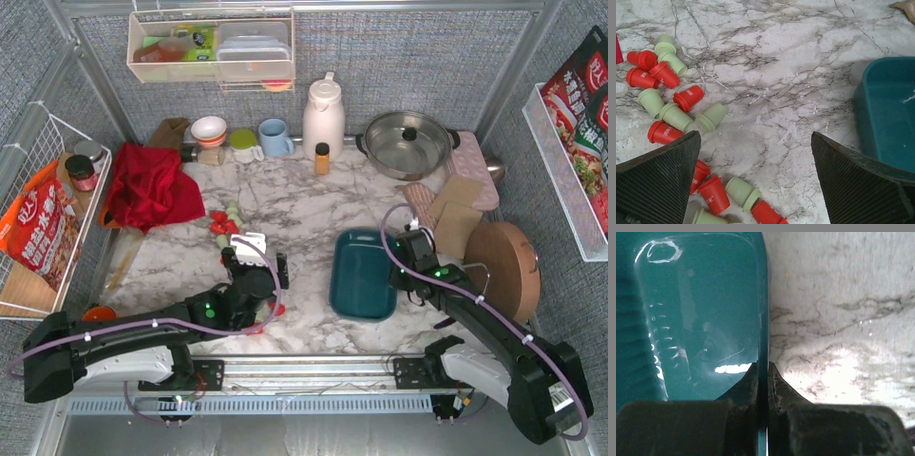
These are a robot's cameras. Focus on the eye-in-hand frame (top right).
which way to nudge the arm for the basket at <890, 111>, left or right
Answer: right
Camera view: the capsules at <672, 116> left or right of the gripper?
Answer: left
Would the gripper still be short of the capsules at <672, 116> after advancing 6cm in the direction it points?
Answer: yes
